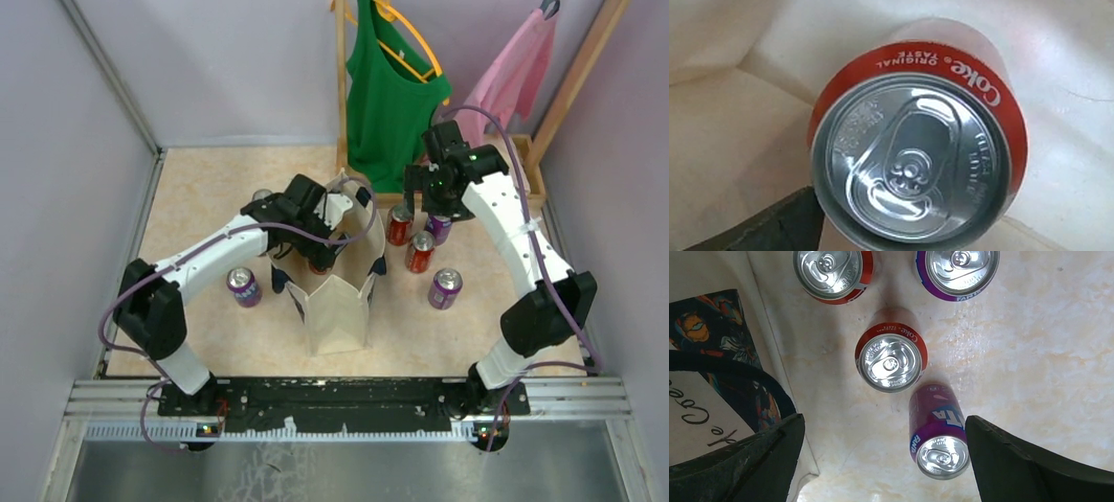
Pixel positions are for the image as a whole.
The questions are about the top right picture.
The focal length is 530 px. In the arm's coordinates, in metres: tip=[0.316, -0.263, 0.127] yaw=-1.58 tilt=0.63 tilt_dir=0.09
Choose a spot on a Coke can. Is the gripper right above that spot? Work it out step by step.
Coke can: at (919, 160)
Spot straight below the gripper: (975, 204)
Offset right in the picture ≈ -0.013 m
Offset up in the picture ≈ 0.017 m
Picture right, in the arm's axes = (cos(yaw), sin(yaw)) = (cos(-1.58), sin(-1.58)) = (-0.009, -1.000)
Picture up, in the arm's axes = (-sin(yaw), cos(yaw)) = (1.000, -0.009)
Move = offset right × picture right + offset up × picture up = -0.013 × (-0.009, -1.000) + 0.017 × (1.000, -0.009) = (0.017, 0.013) m
Target = tip + move = (0.316, -0.263) + (0.017, 0.013) = (0.333, -0.250) m
Length of the move = √(0.017² + 0.013²) = 0.021 m
Lined up (within 0.02 m)? 0.021 ≥ 0.02, so no
